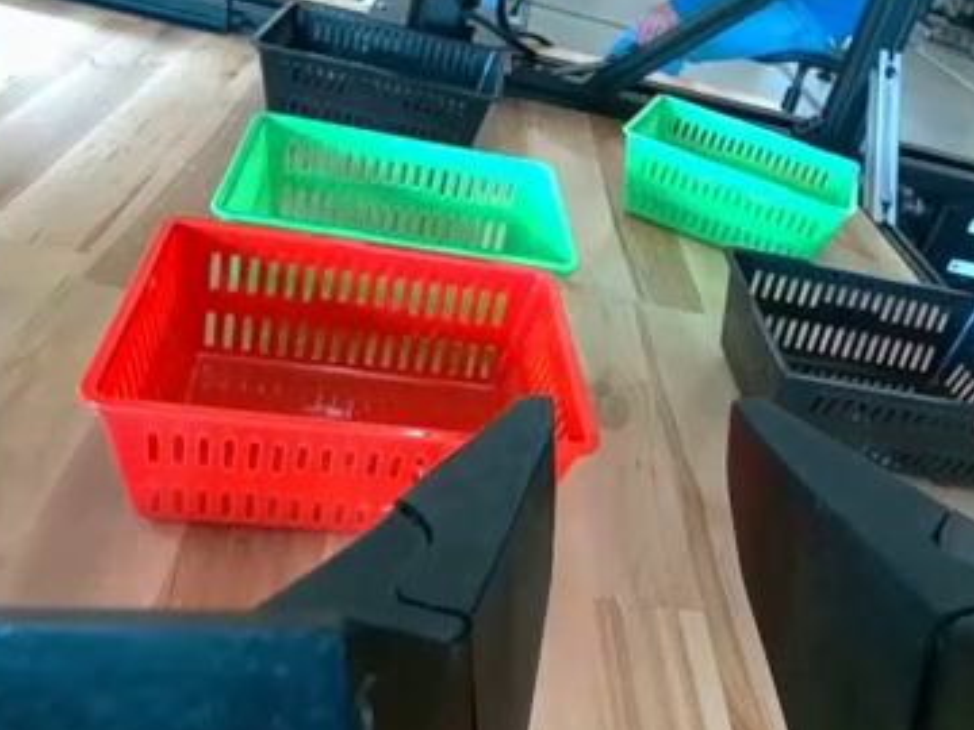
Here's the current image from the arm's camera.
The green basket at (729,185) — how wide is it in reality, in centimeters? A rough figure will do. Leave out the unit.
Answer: 14
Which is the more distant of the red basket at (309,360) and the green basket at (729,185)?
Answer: green basket
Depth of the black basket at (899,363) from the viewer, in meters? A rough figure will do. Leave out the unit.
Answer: 0.49
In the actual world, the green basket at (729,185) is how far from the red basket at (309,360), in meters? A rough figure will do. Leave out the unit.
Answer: 0.30
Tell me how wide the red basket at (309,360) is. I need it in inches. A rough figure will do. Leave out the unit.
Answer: 6
